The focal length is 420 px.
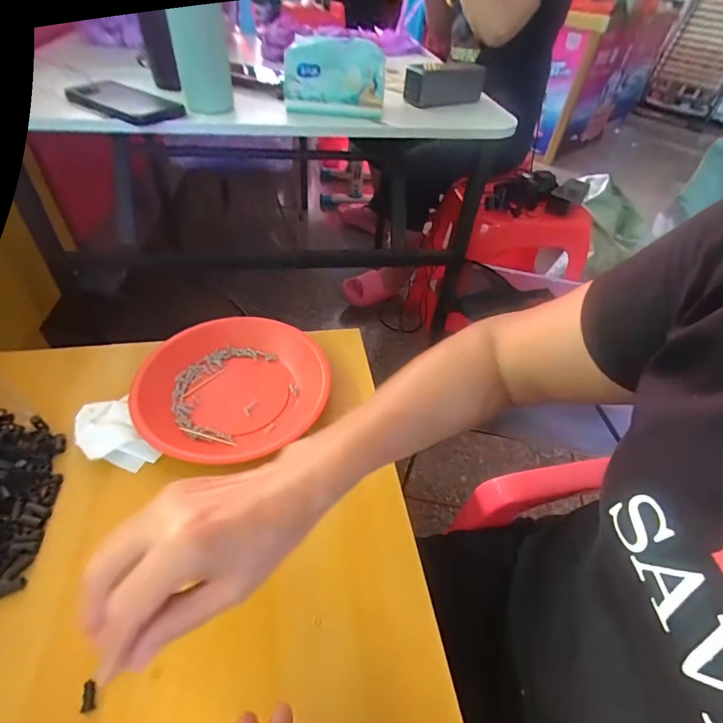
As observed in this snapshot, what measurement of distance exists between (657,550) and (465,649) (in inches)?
12.39

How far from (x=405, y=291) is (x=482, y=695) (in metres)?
1.04

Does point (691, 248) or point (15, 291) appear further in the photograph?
point (15, 291)

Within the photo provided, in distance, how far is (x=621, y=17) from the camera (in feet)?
6.01

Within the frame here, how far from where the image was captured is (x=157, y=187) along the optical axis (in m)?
1.28

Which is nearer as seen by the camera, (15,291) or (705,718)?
(705,718)

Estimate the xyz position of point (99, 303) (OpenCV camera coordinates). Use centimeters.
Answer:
(-79.1, -17.7, 125.7)

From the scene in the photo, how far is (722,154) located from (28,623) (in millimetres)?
1502

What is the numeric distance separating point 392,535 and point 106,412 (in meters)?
0.30

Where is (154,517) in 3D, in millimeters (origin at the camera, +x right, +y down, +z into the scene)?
(-112, 85, 226)

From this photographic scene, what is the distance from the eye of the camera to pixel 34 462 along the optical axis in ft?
1.20

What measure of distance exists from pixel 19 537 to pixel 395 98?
0.78 meters

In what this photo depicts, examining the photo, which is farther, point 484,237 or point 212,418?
point 484,237

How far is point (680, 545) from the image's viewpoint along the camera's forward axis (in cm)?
18.1

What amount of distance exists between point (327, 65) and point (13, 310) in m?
0.70

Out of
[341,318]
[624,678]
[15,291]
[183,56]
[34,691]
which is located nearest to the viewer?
[624,678]

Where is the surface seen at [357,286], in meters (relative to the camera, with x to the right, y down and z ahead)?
(-0.012, -0.246, 1.368)

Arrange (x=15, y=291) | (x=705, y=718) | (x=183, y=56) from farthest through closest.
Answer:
(x=15, y=291)
(x=183, y=56)
(x=705, y=718)

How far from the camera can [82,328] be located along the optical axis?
127.4 cm

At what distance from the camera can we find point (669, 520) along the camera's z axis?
18.6cm

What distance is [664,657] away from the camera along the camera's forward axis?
182 millimetres

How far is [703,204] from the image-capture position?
42.86 inches

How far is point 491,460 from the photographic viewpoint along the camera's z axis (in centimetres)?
102.5
